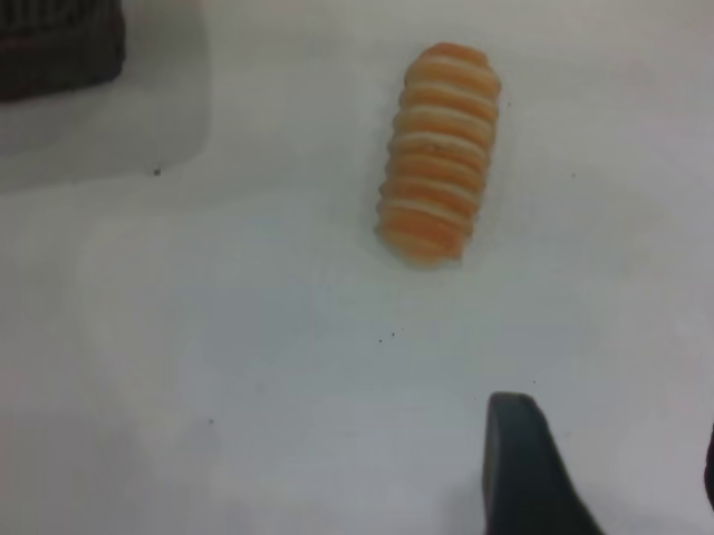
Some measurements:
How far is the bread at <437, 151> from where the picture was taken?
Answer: 41 centimetres
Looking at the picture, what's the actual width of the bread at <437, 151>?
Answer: 6 centimetres
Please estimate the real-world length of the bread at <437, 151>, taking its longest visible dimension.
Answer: 15 centimetres
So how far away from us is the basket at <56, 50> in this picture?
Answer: 45 centimetres
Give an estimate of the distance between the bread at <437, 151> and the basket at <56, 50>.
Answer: 26 centimetres
